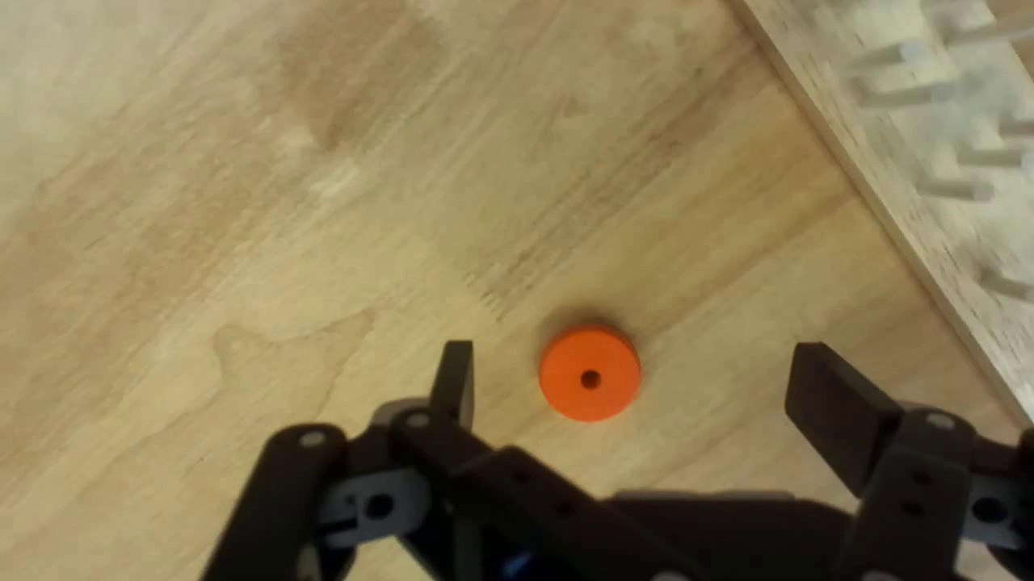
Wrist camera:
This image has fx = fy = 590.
> How much jaw opening does the orange disc require? (Unit: cm)
3.6
> The orange disc — depth? (Unit: cm)
21.6
